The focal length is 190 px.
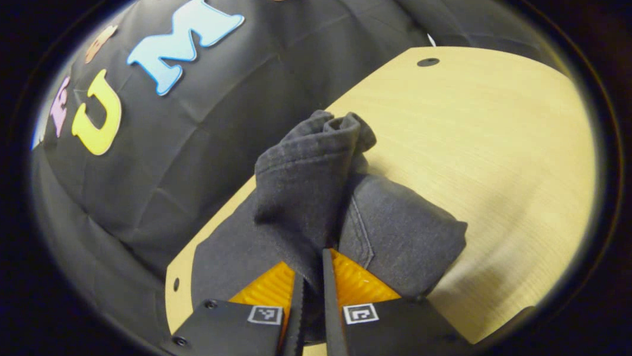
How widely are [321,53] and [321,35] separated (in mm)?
105

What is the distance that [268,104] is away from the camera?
0.679m

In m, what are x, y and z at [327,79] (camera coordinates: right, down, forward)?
(0.050, -0.461, 0.684)

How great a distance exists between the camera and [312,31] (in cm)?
57.0

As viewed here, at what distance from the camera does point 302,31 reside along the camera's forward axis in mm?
560

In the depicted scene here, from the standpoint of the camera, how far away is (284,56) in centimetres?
60.2

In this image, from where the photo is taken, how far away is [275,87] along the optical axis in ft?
2.145

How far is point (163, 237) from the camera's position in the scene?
721 millimetres

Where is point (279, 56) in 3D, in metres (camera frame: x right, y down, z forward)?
(-0.142, -0.543, 0.598)

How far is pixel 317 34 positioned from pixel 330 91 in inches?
12.17

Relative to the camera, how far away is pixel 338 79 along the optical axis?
0.692 metres

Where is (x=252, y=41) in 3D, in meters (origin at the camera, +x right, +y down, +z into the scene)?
(-0.250, -0.612, 0.533)

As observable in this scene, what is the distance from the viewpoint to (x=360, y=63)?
67.2cm

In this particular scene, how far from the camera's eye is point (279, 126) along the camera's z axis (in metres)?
0.730
